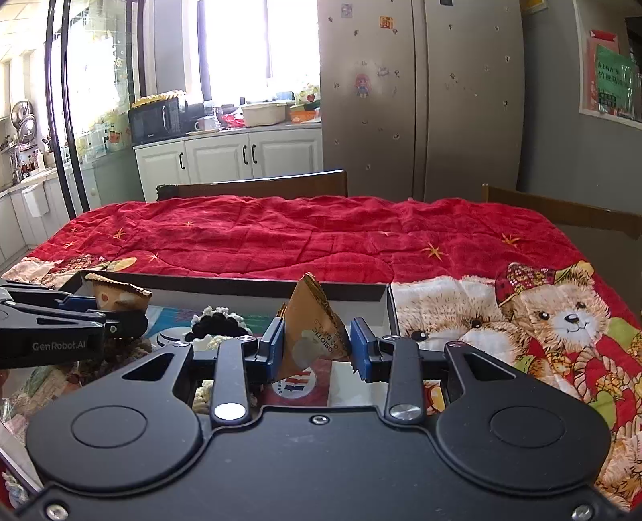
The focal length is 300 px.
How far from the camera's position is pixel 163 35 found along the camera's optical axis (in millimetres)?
1617

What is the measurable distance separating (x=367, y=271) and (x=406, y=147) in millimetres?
1031

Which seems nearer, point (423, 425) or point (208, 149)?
point (423, 425)

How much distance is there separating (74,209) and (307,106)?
159.3 centimetres

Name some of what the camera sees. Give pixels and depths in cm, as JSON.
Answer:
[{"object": "box", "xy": [341, 287], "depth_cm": 22.6}]

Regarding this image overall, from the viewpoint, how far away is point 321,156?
1589mm

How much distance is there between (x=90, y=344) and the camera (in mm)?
118

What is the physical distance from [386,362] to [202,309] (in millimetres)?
195

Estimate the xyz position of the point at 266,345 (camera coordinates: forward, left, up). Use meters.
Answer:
(0.097, 0.018, -0.032)

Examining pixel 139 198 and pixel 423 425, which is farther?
pixel 139 198

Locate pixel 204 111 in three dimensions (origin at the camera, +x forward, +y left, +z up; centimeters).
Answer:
(181.0, 80.3, 98.4)

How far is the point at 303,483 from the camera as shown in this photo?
3.8cm

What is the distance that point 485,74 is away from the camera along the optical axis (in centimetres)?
94.6

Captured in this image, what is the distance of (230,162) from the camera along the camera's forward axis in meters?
1.678

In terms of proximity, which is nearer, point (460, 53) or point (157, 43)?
point (460, 53)

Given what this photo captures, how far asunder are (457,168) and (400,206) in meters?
0.909

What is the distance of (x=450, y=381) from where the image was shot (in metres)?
0.075

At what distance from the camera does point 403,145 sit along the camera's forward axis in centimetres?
116.5
